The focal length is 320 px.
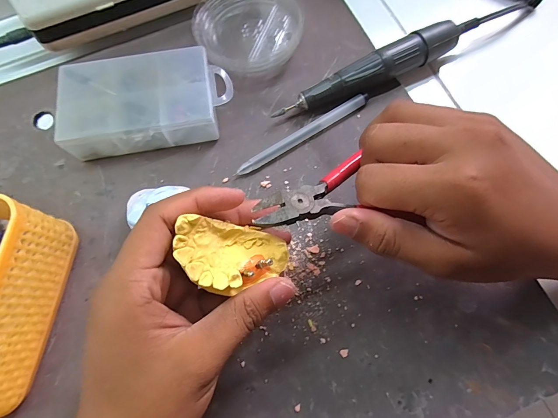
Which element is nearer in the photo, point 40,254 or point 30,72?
point 40,254

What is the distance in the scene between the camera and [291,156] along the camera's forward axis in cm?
26.6

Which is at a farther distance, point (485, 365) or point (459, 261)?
point (485, 365)

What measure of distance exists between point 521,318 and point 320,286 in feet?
0.457

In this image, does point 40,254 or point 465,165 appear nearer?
point 465,165

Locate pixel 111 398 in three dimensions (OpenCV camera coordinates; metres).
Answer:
(-0.071, 0.080, 0.137)

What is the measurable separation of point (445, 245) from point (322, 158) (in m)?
0.129

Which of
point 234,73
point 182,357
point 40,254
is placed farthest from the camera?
point 234,73

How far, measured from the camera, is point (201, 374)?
0.145 metres

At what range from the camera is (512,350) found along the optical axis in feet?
0.726

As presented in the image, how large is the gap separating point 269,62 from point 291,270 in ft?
0.603

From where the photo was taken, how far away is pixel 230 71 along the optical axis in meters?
0.286

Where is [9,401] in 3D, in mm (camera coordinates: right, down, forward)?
(-165, 118, 198)

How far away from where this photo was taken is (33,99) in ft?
0.940

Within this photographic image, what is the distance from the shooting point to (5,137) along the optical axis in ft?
0.904

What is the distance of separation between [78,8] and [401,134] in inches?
10.87

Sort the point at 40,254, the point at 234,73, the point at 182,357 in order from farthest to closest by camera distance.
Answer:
the point at 234,73 → the point at 40,254 → the point at 182,357

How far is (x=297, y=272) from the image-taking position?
238mm

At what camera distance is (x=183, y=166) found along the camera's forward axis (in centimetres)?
26.5

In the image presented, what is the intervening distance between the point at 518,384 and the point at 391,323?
0.088m

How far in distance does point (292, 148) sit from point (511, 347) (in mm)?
212

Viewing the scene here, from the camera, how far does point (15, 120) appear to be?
0.279 meters

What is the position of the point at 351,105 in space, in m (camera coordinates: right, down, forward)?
(0.061, -0.087, 0.273)
